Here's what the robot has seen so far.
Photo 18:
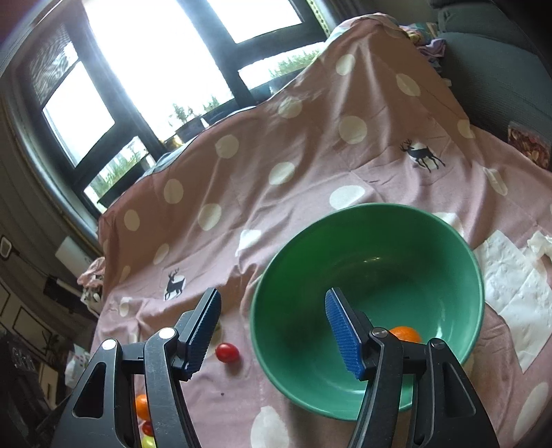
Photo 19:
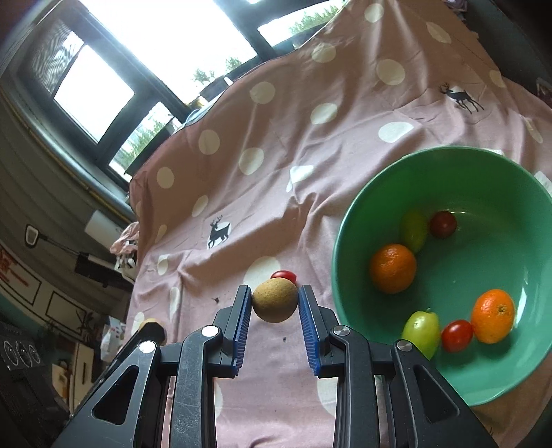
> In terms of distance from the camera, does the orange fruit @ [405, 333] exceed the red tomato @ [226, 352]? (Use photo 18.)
No.
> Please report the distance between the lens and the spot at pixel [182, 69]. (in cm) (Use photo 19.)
84.7 cm.
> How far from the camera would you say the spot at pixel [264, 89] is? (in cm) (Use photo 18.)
101.8 cm.
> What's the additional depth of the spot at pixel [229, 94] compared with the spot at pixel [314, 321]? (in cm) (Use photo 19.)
37.8 cm.
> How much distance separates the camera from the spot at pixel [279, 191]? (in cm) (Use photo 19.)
37.2 cm.
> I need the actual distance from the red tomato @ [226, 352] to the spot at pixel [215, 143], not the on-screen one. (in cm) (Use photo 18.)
49.5 cm.
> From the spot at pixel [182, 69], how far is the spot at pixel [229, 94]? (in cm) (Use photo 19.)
80.0 cm.
